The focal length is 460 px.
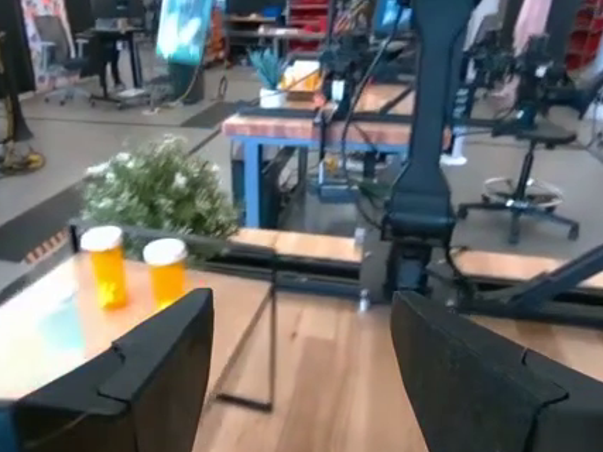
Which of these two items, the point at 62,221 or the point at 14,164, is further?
the point at 14,164

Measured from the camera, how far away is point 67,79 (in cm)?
527.9

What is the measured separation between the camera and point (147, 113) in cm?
516.2

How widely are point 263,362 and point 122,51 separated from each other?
5.71m

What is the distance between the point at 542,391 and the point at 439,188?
0.53 metres

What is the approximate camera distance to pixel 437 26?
48.2 centimetres

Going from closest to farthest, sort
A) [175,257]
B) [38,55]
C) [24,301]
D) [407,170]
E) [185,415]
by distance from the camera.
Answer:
1. [185,415]
2. [175,257]
3. [24,301]
4. [407,170]
5. [38,55]

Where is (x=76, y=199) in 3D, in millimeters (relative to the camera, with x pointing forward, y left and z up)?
(3094, 1573, 183)

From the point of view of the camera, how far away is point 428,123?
0.54 m

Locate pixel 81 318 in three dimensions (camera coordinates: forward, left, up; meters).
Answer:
(0.336, 0.168, -0.071)

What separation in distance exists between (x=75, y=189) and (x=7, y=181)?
24.71 inches

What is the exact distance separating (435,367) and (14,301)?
0.37m

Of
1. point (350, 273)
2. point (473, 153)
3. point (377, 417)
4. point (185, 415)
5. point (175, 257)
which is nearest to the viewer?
point (185, 415)

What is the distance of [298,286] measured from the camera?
0.65 meters

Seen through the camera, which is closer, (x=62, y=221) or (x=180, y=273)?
(x=180, y=273)

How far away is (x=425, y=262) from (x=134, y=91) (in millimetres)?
5504

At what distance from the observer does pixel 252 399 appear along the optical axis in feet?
1.53

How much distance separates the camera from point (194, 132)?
14.747 ft

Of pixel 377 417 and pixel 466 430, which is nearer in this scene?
pixel 466 430

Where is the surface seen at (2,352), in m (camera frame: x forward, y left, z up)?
(0.299, 0.207, -0.087)

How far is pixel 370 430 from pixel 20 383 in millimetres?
309

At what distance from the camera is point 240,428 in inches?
17.07

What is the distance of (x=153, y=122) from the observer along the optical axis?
4.88 meters
